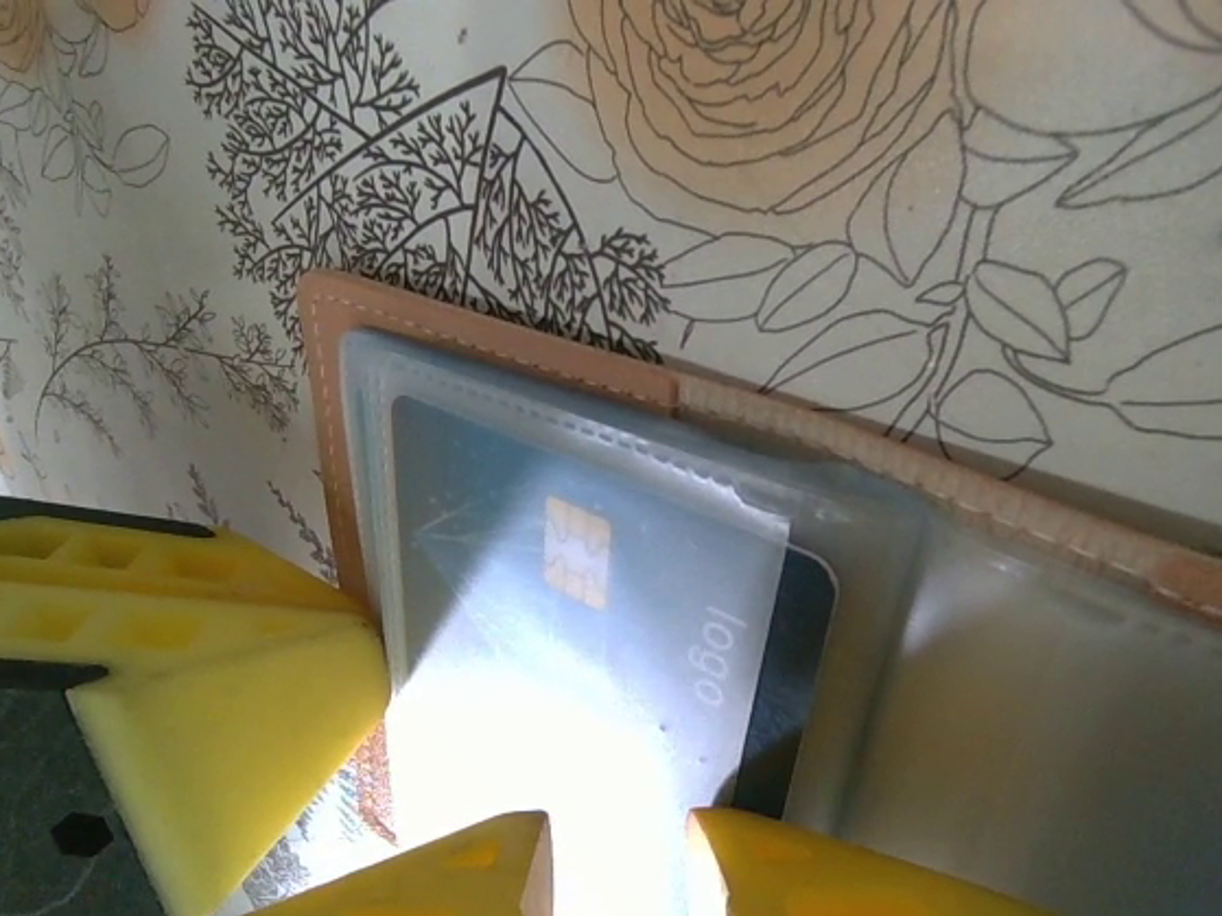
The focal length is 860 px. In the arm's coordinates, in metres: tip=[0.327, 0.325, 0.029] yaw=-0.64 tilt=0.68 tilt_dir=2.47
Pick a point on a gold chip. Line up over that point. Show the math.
Gold chip: pixel (578, 552)
Going straight down, the gripper lands at: (668, 809)
Offset right in the image: about -0.011 m
Offset up in the image: about 0.030 m
Image right, in the arm's axes = (cos(yaw), sin(yaw)) = (cos(-0.64), sin(-0.64)) = (0.802, -0.597)
Image up, in the arm's axes = (-sin(yaw), cos(yaw)) = (0.597, 0.802)
Move = offset right * image right + offset up * image up = -0.011 * (0.802, -0.597) + 0.030 * (0.597, 0.802) = (0.009, 0.031) m
Target = tip + move = (0.327, 0.325) + (0.009, 0.031) = (0.336, 0.356) m
Distance to move = sqrt(0.009^2 + 0.031^2) = 0.032 m
Already lined up (within 0.02 m)? 0.032 >= 0.02, so no
